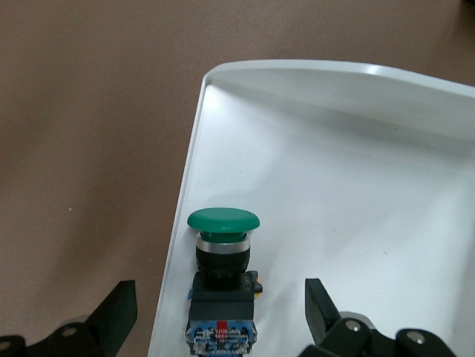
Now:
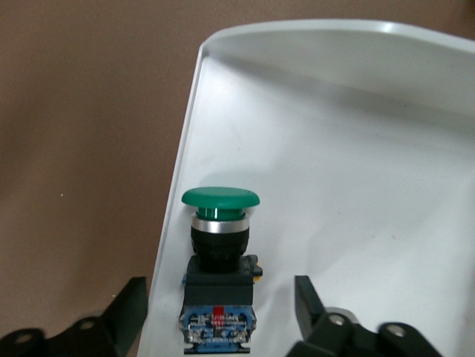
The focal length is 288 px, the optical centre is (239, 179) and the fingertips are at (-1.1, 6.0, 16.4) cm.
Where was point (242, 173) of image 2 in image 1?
[243, 194]
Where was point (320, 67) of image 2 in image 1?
[316, 97]
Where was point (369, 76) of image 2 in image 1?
[360, 106]
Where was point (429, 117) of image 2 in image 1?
[417, 141]
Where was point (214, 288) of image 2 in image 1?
[218, 304]
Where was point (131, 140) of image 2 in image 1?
[136, 156]
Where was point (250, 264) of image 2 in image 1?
[251, 280]
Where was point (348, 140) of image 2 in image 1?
[342, 163]
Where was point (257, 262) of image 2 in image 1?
[257, 278]
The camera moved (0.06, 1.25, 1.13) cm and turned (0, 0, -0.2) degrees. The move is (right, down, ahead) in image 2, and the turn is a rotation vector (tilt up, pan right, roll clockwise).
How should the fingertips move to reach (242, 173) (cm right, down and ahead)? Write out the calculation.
In image 1: (243, 194)
Lens distortion: small
Corrected for the turn = (243, 194) rotated by (0, 0, 0.2) degrees = (243, 194)
Shift in y = 194 - 173 = 21 px
Pixels from centre = 194 - 179 = 15 px
Depth = (focal length × move down - pixels from centre × move ahead) / shift = (288 × 1.25 - 15 × 1.13) / 21 = (360 - 16.95) / 21 = 343.05 / 21 = 16.3 cm
Right of the camera = (x - centre x) × depth / focal length = (242 - 239) × 16.3 / 288 = 0.2 cm
Down from the camera = (y - centre y) × depth / focal length = (173 - 179) × 16.3 / 288 = -0.3 cm
From the fingertips = (right, down, depth) - fingertips = (0.2, -0.3, 16.3) - (-1.1, 6.0, 16.4) = (1.3, -6.3, -0.1) cm
Between the fingers? no
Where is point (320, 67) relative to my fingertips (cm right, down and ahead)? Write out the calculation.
In image 1: (316, 97)
Lens distortion: small
Corrected for the turn = (316, 97) rotated by (0, 0, 0.2) degrees = (316, 97)
Shift in y = 97 - 67 = 30 px
Pixels from centre = 97 - 179 = -82 px
Depth = (focal length × move down - pixels from centre × move ahead) / shift = (288 × 1.25 - (-82) × 1.13) / 30 = (360 - (-92.66)) / 30 = 452.66 / 30 = 15.1 cm
Right of the camera = (x - centre x) × depth / focal length = (320 - 239) × 15.1 / 288 = 4.2 cm
Down from the camera = (y - centre y) × depth / focal length = (67 - 179) × 15.1 / 288 = -5.9 cm
From the fingertips = (right, down, depth) - fingertips = (4.2, -5.9, 15.1) - (-1.1, 6.0, 16.4) = (5.3, -11.9, -1.3) cm
Between the fingers? no
